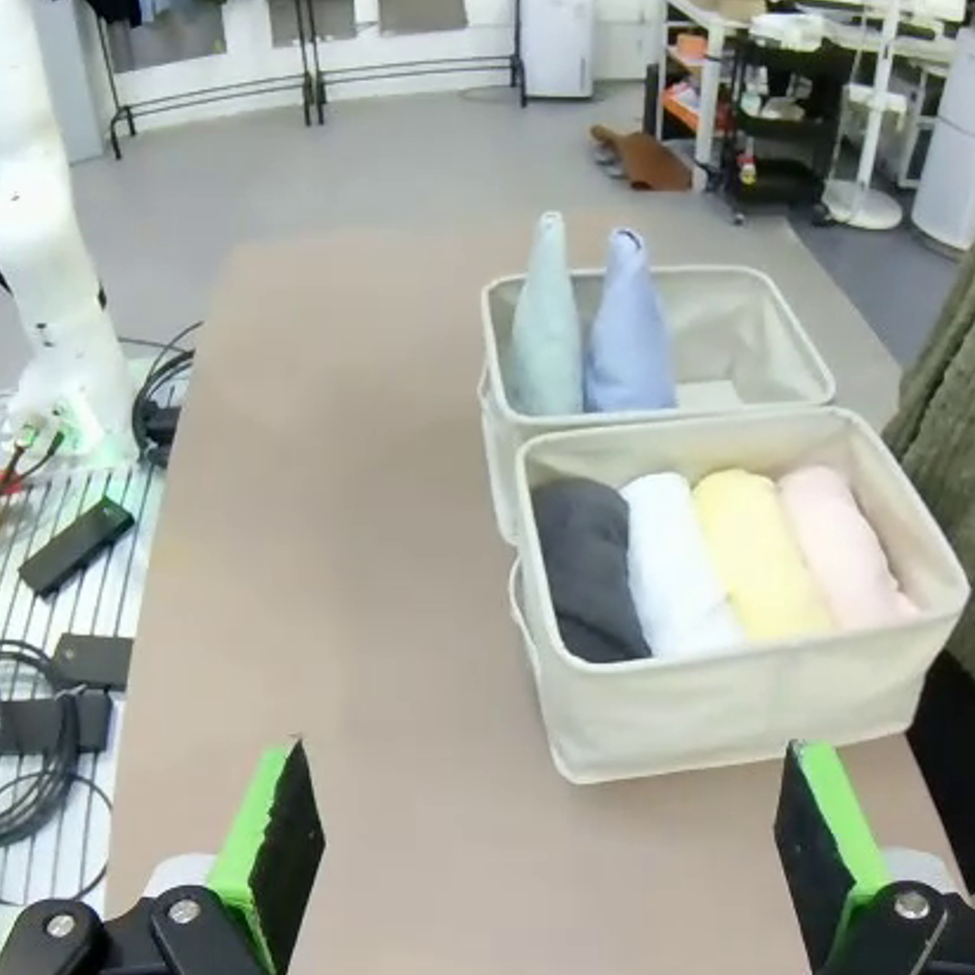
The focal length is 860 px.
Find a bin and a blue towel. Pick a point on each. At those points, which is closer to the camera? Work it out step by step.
Bin: at (657, 714), depth ≈ 52.6 cm
Blue towel: at (541, 376), depth ≈ 73.1 cm
Comparison: 52.6 < 73.1
Answer: bin
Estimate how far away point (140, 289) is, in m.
2.736
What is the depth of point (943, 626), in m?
0.514
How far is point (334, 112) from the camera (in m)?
3.893
